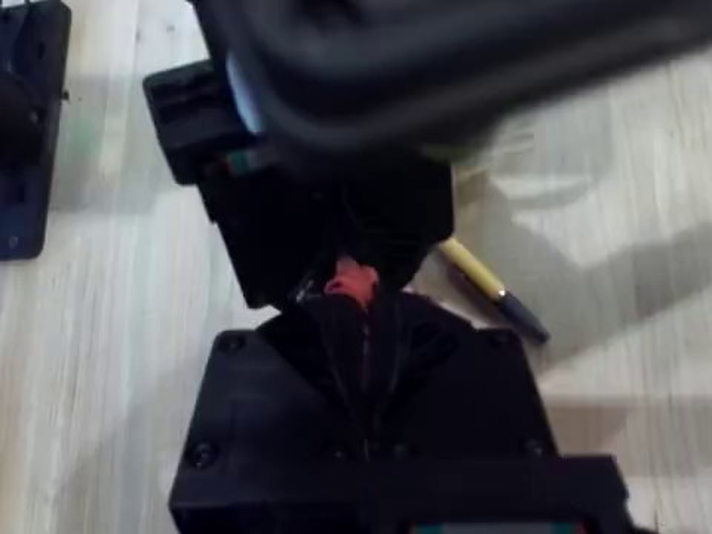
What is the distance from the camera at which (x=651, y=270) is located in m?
0.280

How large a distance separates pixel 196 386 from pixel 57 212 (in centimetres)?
16.8

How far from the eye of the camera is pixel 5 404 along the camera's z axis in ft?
1.209

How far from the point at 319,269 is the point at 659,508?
0.669 feet

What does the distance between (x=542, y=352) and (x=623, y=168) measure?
0.110 m

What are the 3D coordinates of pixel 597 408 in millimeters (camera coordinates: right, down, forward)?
(122, 72, 275)

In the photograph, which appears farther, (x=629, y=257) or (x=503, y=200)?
(x=503, y=200)

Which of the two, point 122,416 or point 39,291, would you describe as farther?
point 39,291

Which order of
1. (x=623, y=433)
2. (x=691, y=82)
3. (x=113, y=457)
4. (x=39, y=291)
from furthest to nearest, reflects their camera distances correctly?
(x=39, y=291), (x=113, y=457), (x=691, y=82), (x=623, y=433)

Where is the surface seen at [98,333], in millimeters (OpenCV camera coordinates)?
(-169, 43, 360)

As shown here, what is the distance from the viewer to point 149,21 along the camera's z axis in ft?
1.306

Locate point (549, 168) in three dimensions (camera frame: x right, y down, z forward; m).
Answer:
(0.109, -0.056, 0.304)

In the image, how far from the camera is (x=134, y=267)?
14.26 inches

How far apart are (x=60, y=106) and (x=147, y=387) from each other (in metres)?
0.223

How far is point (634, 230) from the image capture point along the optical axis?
0.938 ft

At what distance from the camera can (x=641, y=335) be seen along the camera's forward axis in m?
0.276

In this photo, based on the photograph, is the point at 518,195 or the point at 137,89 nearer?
the point at 518,195

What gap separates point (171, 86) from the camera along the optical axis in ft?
0.546

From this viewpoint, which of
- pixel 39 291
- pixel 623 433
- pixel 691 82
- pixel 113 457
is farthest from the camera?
pixel 39 291

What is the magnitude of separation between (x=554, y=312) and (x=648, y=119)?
4.68 inches

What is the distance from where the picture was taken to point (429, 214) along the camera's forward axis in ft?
0.689

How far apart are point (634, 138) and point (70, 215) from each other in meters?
0.366

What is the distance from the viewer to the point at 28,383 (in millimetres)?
367
